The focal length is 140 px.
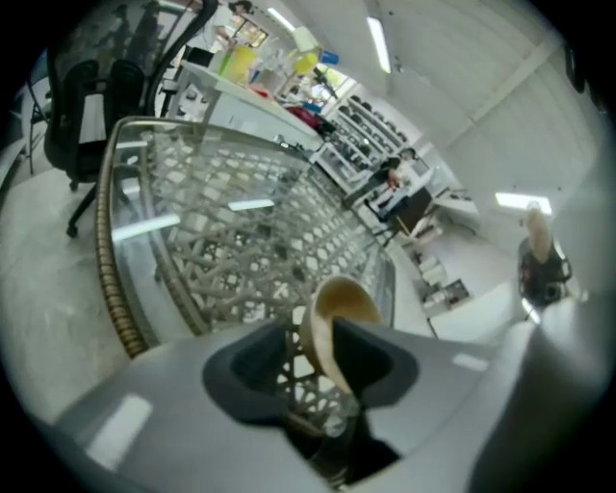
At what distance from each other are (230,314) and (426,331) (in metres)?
3.635

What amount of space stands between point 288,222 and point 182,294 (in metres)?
0.188

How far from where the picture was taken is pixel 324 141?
49.9cm

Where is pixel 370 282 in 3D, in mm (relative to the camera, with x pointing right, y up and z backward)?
(147, -90, -335)

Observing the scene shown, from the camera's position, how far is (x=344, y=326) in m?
0.081

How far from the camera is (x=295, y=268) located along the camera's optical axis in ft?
0.668

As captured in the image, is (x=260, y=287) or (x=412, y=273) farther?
(x=412, y=273)

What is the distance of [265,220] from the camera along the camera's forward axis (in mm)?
215

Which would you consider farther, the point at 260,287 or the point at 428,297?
the point at 428,297

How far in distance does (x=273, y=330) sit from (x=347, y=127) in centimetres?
408.0

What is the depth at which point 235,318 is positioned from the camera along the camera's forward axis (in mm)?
118

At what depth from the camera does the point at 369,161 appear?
288.6 centimetres

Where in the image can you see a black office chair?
(87, 116)

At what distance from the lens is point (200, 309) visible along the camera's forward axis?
0.332ft

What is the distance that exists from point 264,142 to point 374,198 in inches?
120.96

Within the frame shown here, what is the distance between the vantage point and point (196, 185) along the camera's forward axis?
161 millimetres

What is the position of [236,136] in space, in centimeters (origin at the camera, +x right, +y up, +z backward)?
(-19.4, 29.0, -30.3)

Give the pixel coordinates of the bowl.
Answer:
(340, 306)

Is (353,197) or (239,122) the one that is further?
(353,197)
